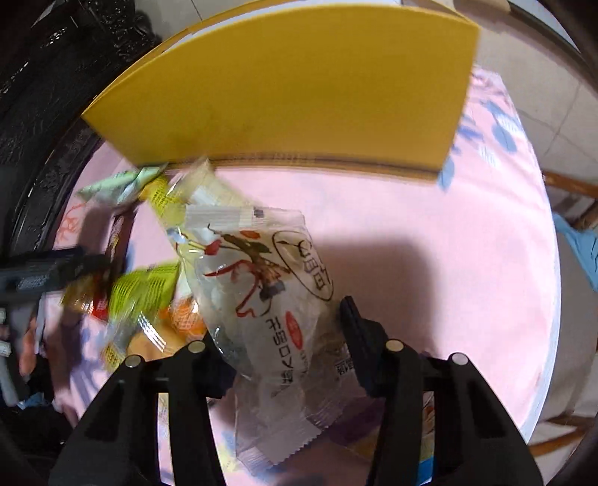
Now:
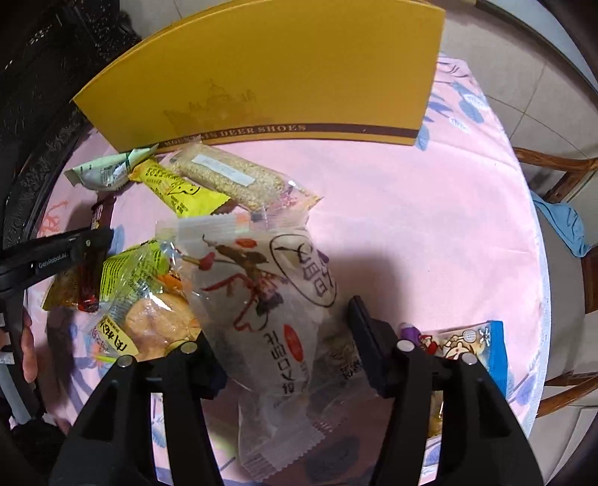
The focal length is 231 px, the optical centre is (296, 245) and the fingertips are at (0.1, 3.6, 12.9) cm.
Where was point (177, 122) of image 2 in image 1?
[188, 140]
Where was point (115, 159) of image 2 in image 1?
[124, 179]
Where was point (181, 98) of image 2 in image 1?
[193, 115]
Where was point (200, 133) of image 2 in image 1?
[210, 155]
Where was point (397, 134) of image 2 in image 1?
[417, 169]
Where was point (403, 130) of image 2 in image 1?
[424, 167]
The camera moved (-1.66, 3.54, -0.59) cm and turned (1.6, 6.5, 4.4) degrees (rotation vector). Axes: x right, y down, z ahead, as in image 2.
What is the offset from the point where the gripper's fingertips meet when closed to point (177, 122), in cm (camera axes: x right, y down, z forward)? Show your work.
Same point in image 1: (188, 140)
Lens distortion: too large to triangulate
Depth by eye ≈ 16.3 cm
Right of the camera ≈ -10.5 cm
Down from the camera ≈ -10.8 cm
From the fingertips = (right, down, depth) - fingertips = (-10.5, -10.8, 16.3) - (0.1, 3.6, 12.9) = (-10.6, -14.4, 3.4) cm
If I closed now, would that point be between the fingertips? no
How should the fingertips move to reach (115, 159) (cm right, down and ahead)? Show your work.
Same point in image 1: (124, 179)
Lens distortion: too large to triangulate
Depth by eye ≈ 15.7 cm
Right of the camera ≈ -17.2 cm
Down from the camera ≈ -8.1 cm
From the fingertips = (right, down, depth) - fingertips = (-17.2, -8.1, 15.7) - (0.1, 3.6, 12.9) = (-17.3, -11.7, 2.8) cm
If I closed now, would that point be between the fingertips? no
